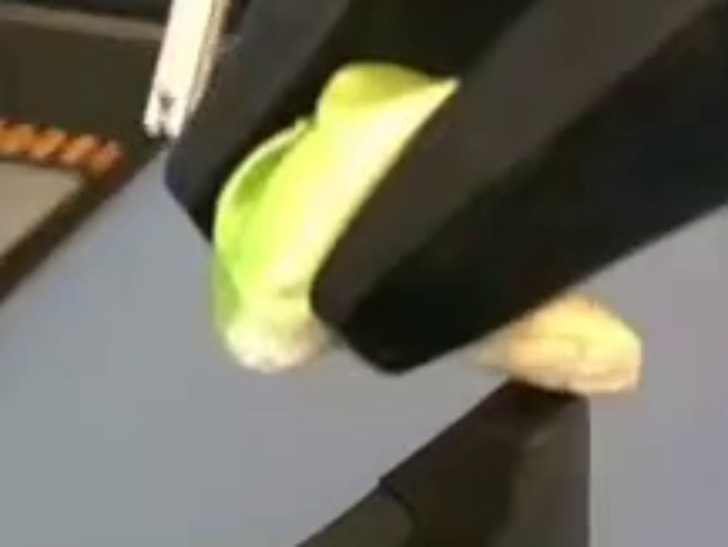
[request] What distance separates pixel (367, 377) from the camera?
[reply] ~43.7 centimetres
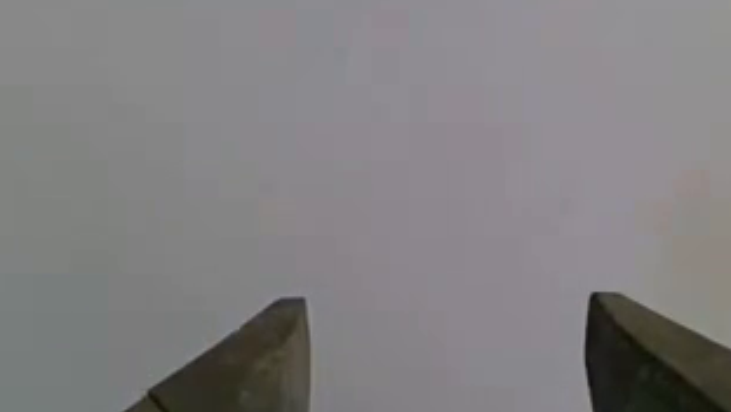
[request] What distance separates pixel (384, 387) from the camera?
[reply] ~19.6 centimetres
